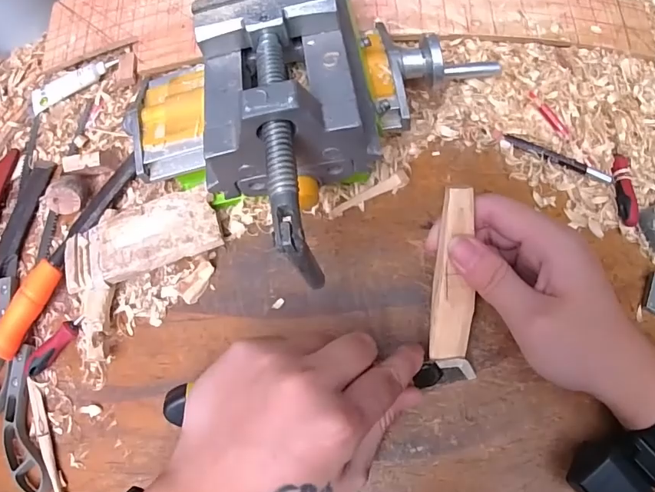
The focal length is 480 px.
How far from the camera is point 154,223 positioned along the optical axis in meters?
0.308

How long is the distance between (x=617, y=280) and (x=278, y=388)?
232 millimetres

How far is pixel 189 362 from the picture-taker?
29.5cm

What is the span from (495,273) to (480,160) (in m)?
0.116

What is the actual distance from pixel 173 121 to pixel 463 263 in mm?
205

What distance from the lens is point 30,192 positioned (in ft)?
1.151

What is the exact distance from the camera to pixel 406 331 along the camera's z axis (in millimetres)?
284

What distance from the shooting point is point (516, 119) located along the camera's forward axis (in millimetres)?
315

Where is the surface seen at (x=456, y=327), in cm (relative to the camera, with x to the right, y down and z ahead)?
(7.1, 4.4, 25.4)

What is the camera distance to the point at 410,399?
245 millimetres

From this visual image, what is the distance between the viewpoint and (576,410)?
9.86 inches

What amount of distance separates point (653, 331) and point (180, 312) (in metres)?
0.320

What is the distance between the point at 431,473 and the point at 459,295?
0.355ft

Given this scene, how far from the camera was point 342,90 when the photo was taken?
22.4 cm

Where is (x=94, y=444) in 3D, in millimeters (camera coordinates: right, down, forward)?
(-166, 131, 281)

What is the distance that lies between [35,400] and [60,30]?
0.335 metres

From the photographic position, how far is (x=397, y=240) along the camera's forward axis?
30.3 centimetres

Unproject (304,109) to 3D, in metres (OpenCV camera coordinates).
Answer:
(-0.010, -0.060, 0.203)
